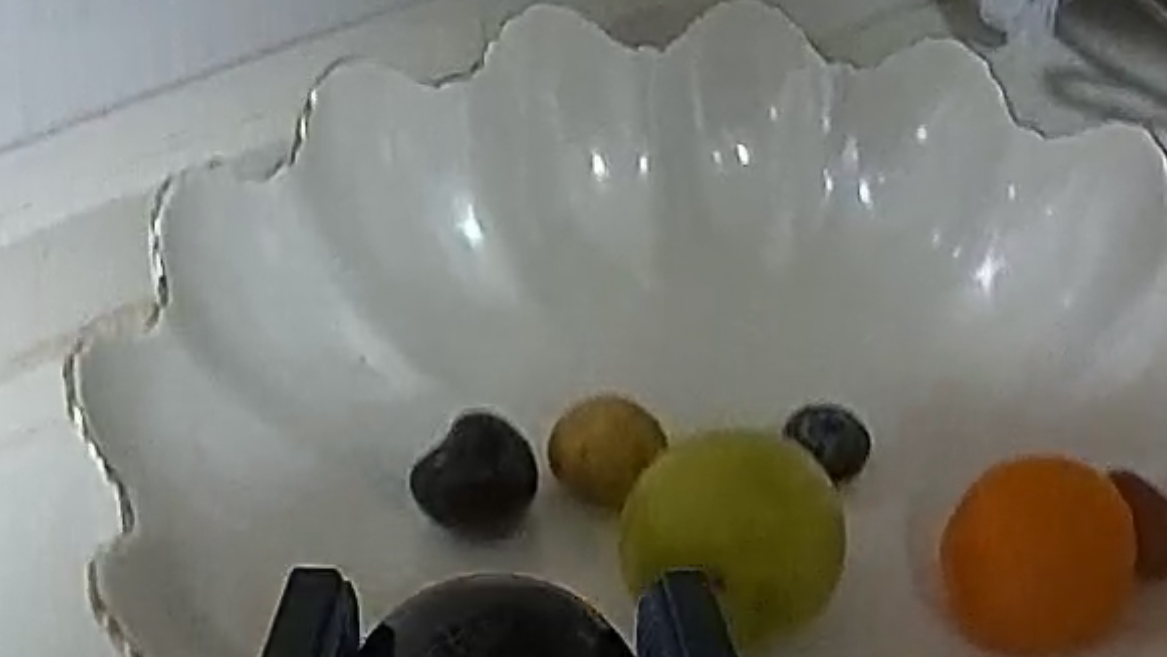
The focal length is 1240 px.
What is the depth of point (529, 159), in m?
0.348
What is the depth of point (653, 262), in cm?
35.1
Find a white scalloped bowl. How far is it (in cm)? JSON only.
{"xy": [728, 226], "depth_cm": 35.3}
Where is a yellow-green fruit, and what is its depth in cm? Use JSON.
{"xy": [738, 507], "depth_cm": 24.0}
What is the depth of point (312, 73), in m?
0.379
